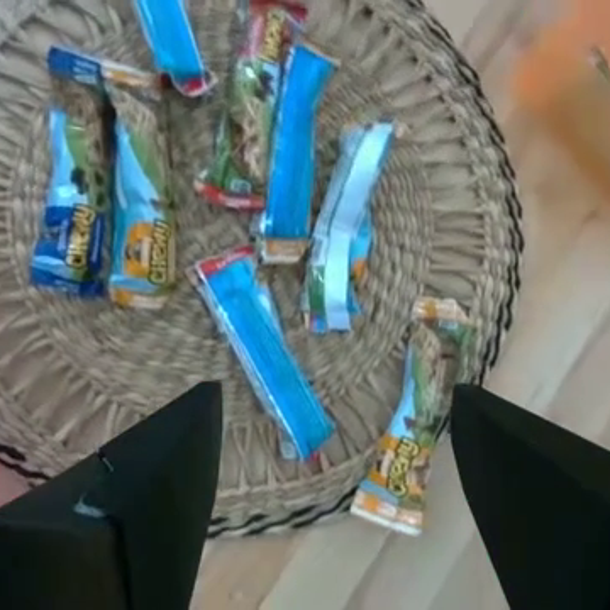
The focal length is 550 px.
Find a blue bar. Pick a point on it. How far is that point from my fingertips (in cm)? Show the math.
Where the fingertips would meet: pixel (338, 406), depth ≈ 11.0 cm
Blue bar: pixel (268, 354), depth ≈ 29.9 cm
Ahead = object depth - fingertip depth = 29.9 - 11.0 = 18.9 cm
Right of the fingertips ≈ -2.1 cm
Down from the fingertips ≈ 0.5 cm
Total distance = √(ahead² + right² + down²) = √(18.9² + (-2.1)² + 0.5²) = 19.0 cm
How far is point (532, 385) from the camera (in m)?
0.36
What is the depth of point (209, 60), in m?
0.33
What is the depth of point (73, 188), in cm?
28.5
